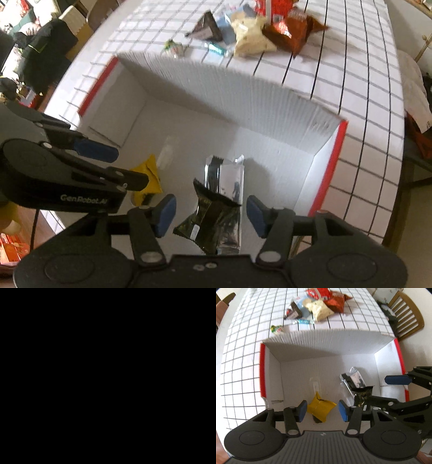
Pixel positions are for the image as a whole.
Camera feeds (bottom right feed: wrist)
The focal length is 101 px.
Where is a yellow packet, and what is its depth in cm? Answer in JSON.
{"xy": [320, 408], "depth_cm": 20.7}
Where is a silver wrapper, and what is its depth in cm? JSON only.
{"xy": [356, 378], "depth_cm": 23.7}
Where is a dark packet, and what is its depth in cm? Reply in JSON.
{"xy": [362, 394], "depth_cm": 19.7}
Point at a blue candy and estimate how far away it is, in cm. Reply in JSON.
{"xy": [304, 321], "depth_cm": 26.9}
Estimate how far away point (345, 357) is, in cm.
26.4
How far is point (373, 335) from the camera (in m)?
0.176
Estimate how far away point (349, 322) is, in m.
0.289
